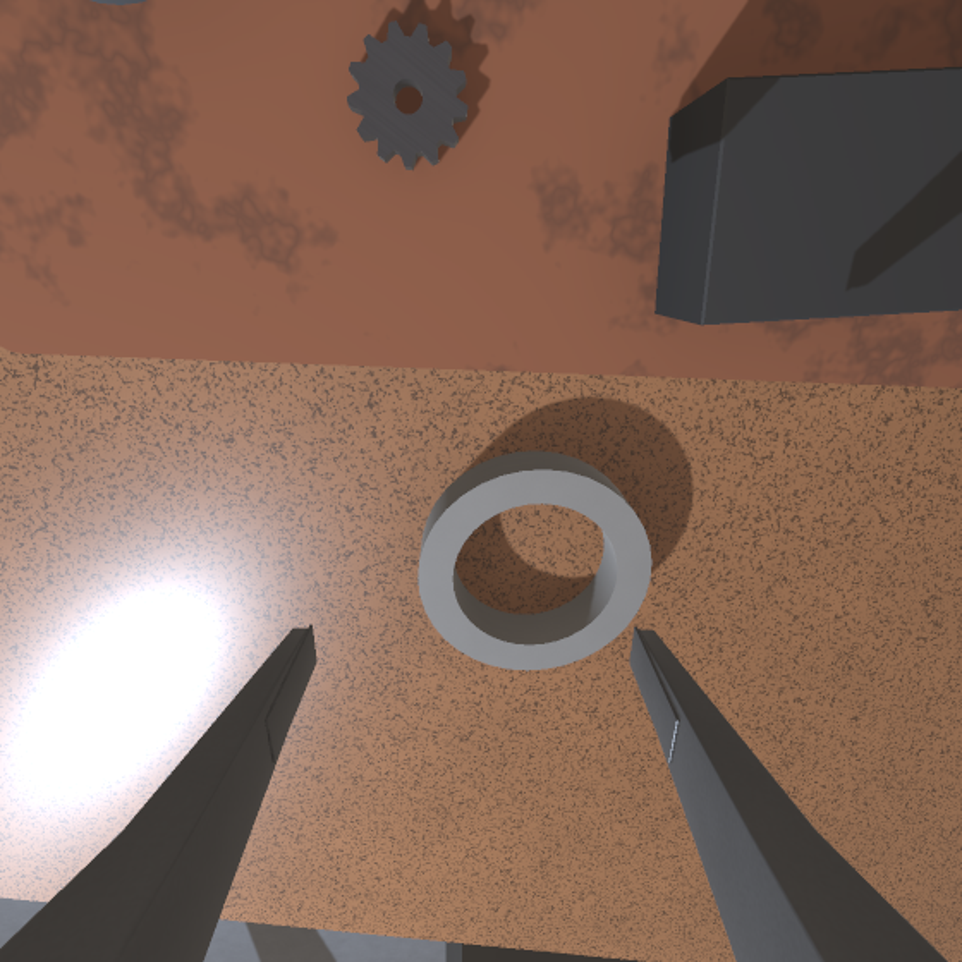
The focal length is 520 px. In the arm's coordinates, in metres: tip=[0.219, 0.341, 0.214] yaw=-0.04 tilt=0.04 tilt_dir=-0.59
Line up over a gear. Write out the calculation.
Gear: pixel (395, 74)
Where the gripper would land: (465, 470)
Offset right in the picture ≈ -0.025 m
Offset up in the picture ≈ 0.148 m
Picture right, in the arm's axes = (cos(yaw), sin(yaw)) = (cos(-0.04), sin(-0.04)) = (0.999, -0.040)
Picture up, in the arm's axes = (-sin(yaw), cos(yaw)) = (0.040, 0.999)
Move = offset right × picture right + offset up × picture up = -0.025 × (0.999, -0.040) + 0.148 × (0.040, 0.999) = (-0.019, 0.149) m
Target = tip + move = (0.219, 0.341) + (-0.019, 0.149) = (0.200, 0.490) m
Distance to move = √((-0.019)² + 0.149²) = 0.150 m
Lined up to begin with (within 0.02 m)? 0.150 ≥ 0.02, so no
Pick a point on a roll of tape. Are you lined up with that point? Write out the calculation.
Roll of tape: pixel (559, 624)
Where the gripper would land: (465, 470)
Offset right in the picture ≈ 0.047 m
Offset up in the picture ≈ -0.078 m
Picture right, in the arm's axes = (cos(yaw), sin(yaw)) = (cos(-0.04), sin(-0.04)) = (0.999, -0.040)
Picture up, in the arm's axes = (-sin(yaw), cos(yaw)) = (0.040, 0.999)
Move = offset right × picture right + offset up × picture up = 0.047 × (0.999, -0.040) + (-0.078) × (0.040, 0.999) = (0.044, -0.080) m
Target = tip + move = (0.219, 0.341) + (0.044, -0.080) = (0.263, 0.261) m
Distance to move = √(0.044² + (-0.080)²) = 0.091 m
Lined up (within 0.02 m)? 0.091 ≥ 0.02, so no
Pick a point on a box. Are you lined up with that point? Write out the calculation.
Box: pixel (815, 198)
Where the gripper would land: (465, 470)
Offset right in the picture ≈ 0.108 m
Offset up in the picture ≈ 0.109 m
Picture right, in the arm's axes = (cos(yaw), sin(yaw)) = (cos(-0.04), sin(-0.04)) = (0.999, -0.040)
Picture up, in the arm's axes = (-sin(yaw), cos(yaw)) = (0.040, 0.999)
Move = offset right × picture right + offset up × picture up = 0.108 × (0.999, -0.040) + 0.109 × (0.040, 0.999) = (0.112, 0.105) m
Target = tip + move = (0.219, 0.341) + (0.112, 0.105) = (0.331, 0.446) m
Distance to move = √(0.112² + 0.105²) = 0.154 m
Lined up (within 0.02 m)? 0.154 ≥ 0.02, so no
